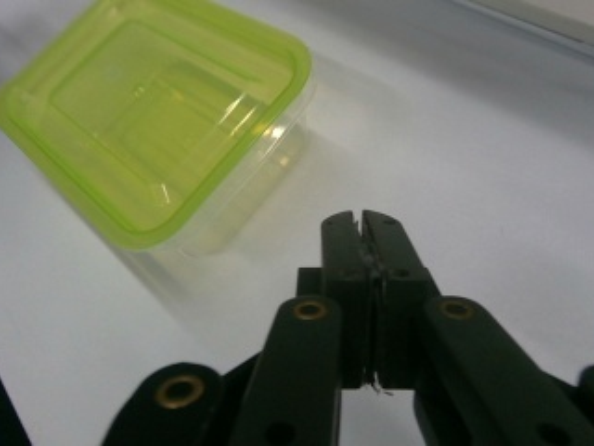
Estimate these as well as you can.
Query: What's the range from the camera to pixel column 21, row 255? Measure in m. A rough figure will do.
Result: 0.24
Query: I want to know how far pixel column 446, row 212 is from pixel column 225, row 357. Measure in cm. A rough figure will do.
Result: 12
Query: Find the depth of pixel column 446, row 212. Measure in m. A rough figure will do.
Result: 0.17
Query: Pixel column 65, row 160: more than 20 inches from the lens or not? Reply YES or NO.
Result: NO
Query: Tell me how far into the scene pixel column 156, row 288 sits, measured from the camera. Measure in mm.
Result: 204
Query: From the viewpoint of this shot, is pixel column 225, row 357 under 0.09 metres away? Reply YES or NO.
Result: NO
